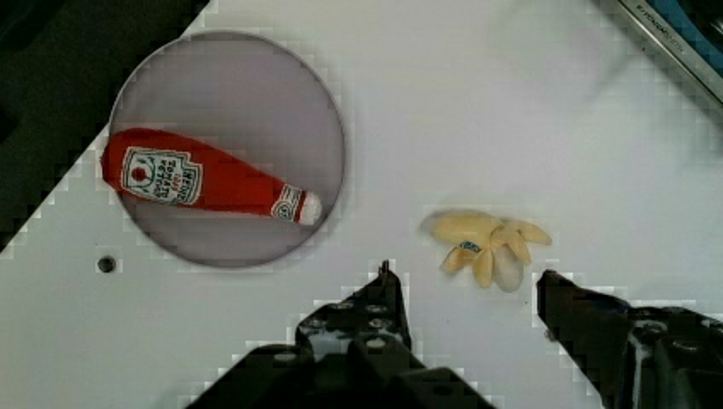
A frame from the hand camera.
Question: Depth comparison between point [65, 290] and point [623, 316]: which is farther?
Answer: Point [65, 290]

Question: Work out how far point [345, 247] is from the camera's viewpoint.
Answer: Approx. 0.575 m

Question: Is the gap between the camera and point [427, 242] smaller than 0.3 m? (Y/N)
Answer: N

Question: Point [34, 237] to point [543, 26], how far?
Answer: Approx. 0.602 m

Question: I want to know how far point [543, 26] is from the camera.
Answer: Approx. 0.591 m

Question: Please estimate how far point [427, 242] lies from point [623, 316].
Answer: Approx. 0.448 m

Question: Let me know the depth of point [263, 305].
Answer: Approx. 0.573 m

